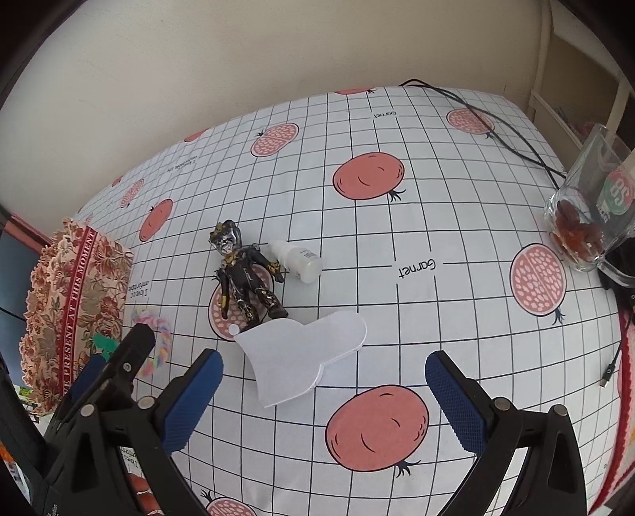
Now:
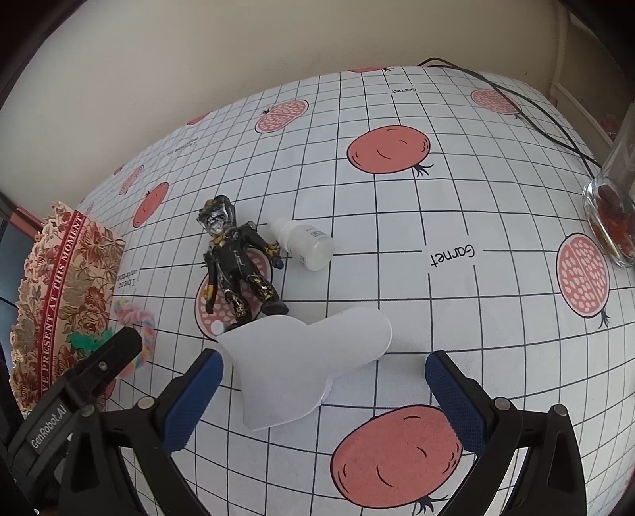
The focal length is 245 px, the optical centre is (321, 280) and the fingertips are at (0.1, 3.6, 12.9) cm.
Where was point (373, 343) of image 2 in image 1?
[354, 338]
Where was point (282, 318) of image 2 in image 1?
[284, 321]
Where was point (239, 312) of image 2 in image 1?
[249, 317]
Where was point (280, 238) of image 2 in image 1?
[279, 257]
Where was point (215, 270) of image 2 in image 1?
[227, 284]
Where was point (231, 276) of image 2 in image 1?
[242, 288]
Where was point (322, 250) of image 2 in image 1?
[313, 267]
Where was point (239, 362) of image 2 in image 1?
[251, 356]
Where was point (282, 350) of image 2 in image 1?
[286, 344]
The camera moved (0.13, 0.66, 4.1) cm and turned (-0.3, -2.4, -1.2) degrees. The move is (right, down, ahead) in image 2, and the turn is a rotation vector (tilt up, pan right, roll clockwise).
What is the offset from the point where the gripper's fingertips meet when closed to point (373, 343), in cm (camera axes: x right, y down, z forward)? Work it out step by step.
In image 1: (354, 338)
Lens distortion: too large to triangulate
Estimated depth ~ 10.7 cm
Right of the camera ~ 2.3 cm
Down from the camera ~ 2.9 cm
Offset = (right, down, depth) - fingertips = (2.3, 2.9, 10.7) - (0.1, 3.6, 12.9) = (2.2, -0.7, -2.2) cm
Between the fingers? maybe
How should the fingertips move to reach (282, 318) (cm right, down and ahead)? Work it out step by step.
In image 1: (284, 321)
Lens distortion: too large to triangulate
Estimated depth ~ 11.9 cm
Right of the camera = (x - centre x) * depth / focal length = (282 - 321) * 11.9 / 245 = -1.9 cm
Down from the camera = (y - centre y) * depth / focal length = (318 - 280) * 11.9 / 245 = 1.8 cm
Offset = (right, down, depth) - fingertips = (-1.9, 1.8, 11.9) - (0.1, 3.6, 12.9) = (-2.0, -1.8, -1.0) cm
Between the fingers? no
